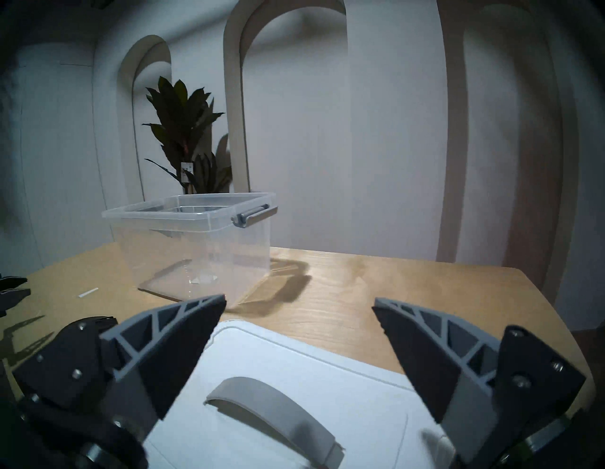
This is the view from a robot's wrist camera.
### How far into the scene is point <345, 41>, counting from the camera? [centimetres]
It's about 126.4 cm away.

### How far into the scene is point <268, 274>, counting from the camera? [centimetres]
Its depth is about 46.5 cm.

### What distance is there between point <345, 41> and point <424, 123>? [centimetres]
My estimate is 72.8 cm.

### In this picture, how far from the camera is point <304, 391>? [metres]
About 0.206 m.

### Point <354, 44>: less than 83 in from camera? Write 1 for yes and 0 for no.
1

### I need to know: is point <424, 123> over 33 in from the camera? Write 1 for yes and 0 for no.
1

